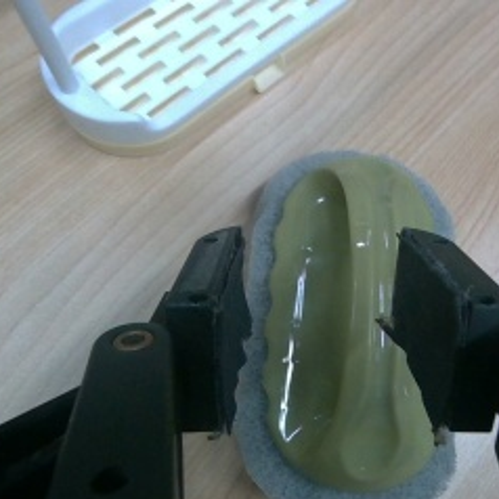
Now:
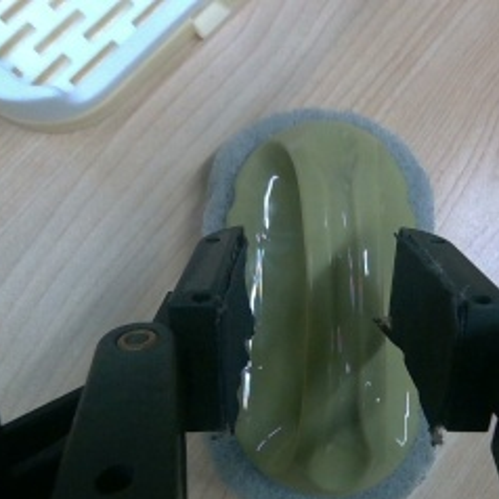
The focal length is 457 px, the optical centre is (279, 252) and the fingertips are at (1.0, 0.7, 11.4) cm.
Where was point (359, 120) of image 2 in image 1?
[392, 163]
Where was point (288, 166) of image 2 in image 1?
[336, 188]
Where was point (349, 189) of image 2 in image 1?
[387, 206]
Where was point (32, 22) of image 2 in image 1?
[122, 66]
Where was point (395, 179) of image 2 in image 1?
[424, 206]
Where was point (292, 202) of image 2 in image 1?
[337, 220]
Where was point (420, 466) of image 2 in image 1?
[441, 477]
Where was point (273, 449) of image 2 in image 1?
[307, 437]
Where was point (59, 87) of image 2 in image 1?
[141, 115]
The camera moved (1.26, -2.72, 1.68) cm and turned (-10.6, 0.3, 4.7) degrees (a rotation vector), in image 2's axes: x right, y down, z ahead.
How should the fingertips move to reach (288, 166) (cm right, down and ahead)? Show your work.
Same point in image 1: (336, 188)
Lens distortion: small
Without the rotation = (336, 188) rotated by (10.6, -0.3, -4.7) degrees = (327, 94)
Shift in y = 94 - 166 = -72 px
Pixels from centre = 94 - 252 = -158 px
Depth = (focal length * move down - pixels from centre * move ahead) / shift = (457 * (-2.72) - (-158) * 1.68) / (-72) = (-1243.04 - (-265.44)) / (-72) = -977.6 / (-72) = 13.6 cm
Right of the camera = (x - centre x) * depth / focal length = (288 - 279) * 13.6 / 457 = 0.3 cm
Down from the camera = (y - centre y) * depth / focal length = (166 - 252) * 13.6 / 457 = -2.6 cm
Offset = (right, down, depth) - fingertips = (0.3, -2.6, 13.6) - (1.0, 0.7, 11.4) = (-0.7, -3.3, 2.2) cm
Would the fingertips close on that exact spot? no
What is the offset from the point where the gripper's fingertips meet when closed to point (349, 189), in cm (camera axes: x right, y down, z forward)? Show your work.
Same point in image 1: (387, 206)
Lens distortion: small
Without the rotation = (387, 206) rotated by (10.6, -0.3, -4.7) degrees = (381, 109)
Shift in y = 109 - 189 = -80 px
Pixels from centre = 109 - 252 = -143 px
Depth = (focal length * move down - pixels from centre * move ahead) / shift = (457 * (-2.72) - (-143) * 1.68) / (-80) = (-1243.04 - (-240.24)) / (-80) = -1002.8 / (-80) = 12.5 cm
Right of the camera = (x - centre x) * depth / focal length = (349 - 279) * 12.5 / 457 = 1.9 cm
Down from the camera = (y - centre y) * depth / focal length = (189 - 252) * 12.5 / 457 = -1.7 cm
Offset = (right, down, depth) - fingertips = (1.9, -1.7, 12.5) - (1.0, 0.7, 11.4) = (0.9, -2.4, 1.1) cm
Would the fingertips close on that exact spot? no
